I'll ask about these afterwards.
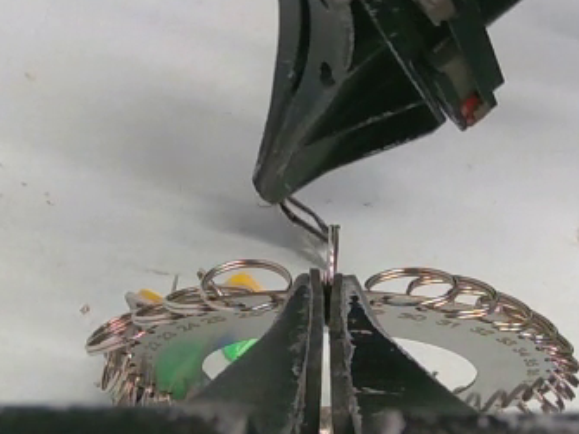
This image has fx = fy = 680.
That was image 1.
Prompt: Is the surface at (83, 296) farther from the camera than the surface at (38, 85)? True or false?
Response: False

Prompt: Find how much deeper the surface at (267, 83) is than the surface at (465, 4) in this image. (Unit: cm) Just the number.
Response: 18.3

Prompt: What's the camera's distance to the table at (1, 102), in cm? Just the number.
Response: 35.1

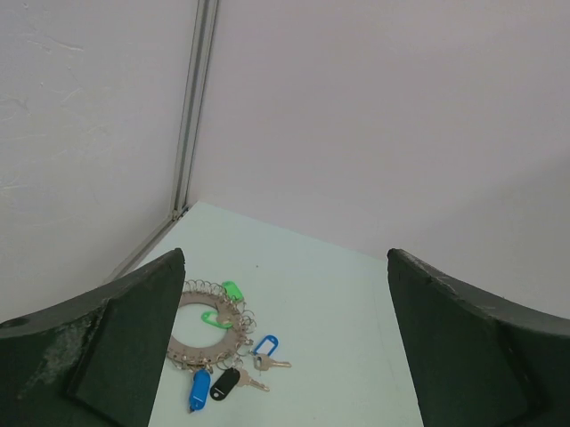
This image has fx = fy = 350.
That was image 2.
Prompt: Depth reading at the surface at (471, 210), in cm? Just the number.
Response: 71.8

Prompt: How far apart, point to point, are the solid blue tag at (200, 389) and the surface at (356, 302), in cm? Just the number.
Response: 33.1

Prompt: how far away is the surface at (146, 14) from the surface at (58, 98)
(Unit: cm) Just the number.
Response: 19.3

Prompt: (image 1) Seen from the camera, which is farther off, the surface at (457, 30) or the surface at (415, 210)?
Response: surface at (415, 210)

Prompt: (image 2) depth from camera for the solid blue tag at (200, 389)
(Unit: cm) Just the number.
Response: 41.4

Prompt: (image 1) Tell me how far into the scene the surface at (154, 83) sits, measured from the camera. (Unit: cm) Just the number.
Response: 36.8

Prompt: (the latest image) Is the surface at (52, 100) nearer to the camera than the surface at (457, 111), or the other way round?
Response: surface at (52, 100)

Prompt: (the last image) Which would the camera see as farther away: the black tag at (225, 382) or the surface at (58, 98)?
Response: black tag at (225, 382)

